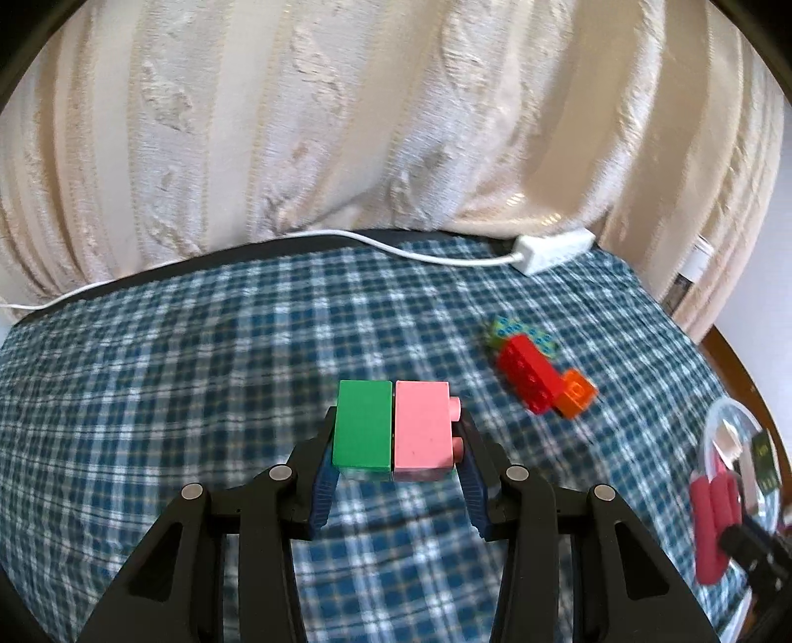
Moving the green brick located at (x=364, y=414) over to the white power strip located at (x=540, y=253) requires a horizontal shift in the frame to the right.
Toward the green brick located at (x=364, y=414), the white power strip must move in the image in this vertical direction: down.
toward the green brick located at (x=364, y=414), the camera-relative depth direction for the white power strip: closer
